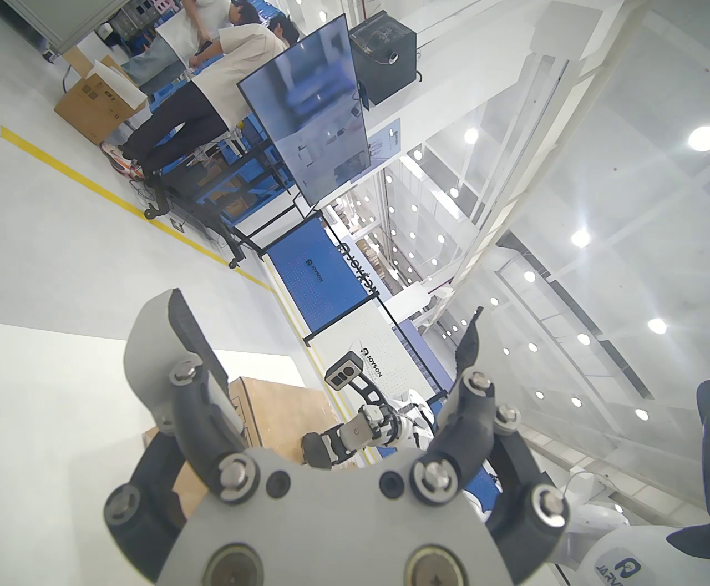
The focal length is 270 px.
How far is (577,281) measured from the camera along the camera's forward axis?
4138 millimetres

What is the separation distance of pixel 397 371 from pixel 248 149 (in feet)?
9.030

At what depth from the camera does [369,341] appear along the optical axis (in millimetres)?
3220

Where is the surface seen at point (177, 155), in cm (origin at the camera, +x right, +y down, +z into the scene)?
(-119.8, -105.3, 190.1)

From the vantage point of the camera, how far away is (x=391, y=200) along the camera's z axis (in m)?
6.196

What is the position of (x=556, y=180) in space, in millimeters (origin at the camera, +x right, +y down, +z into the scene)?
(3345, -1808, 3917)

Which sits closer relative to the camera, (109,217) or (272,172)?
(109,217)

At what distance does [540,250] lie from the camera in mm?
4543

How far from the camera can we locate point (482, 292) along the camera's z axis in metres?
6.170

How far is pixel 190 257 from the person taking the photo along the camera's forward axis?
2.052 metres

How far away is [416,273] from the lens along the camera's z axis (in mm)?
6390

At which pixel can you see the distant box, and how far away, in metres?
[278, 405], 0.364 metres

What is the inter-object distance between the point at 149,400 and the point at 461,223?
596.6cm

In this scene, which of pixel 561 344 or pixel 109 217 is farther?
pixel 561 344

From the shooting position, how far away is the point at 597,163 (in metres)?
3.345

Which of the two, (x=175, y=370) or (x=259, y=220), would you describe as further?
(x=259, y=220)

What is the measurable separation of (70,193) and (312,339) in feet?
8.690

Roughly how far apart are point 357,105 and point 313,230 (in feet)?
5.787
